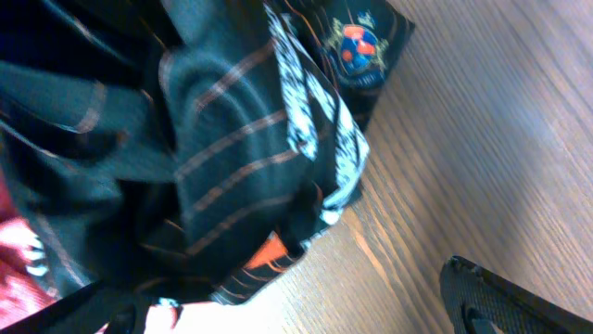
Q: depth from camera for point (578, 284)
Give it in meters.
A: It's 0.232 meters away.
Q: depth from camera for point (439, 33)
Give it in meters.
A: It's 0.225 meters away.
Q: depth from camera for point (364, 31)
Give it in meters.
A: It's 0.199 meters away.
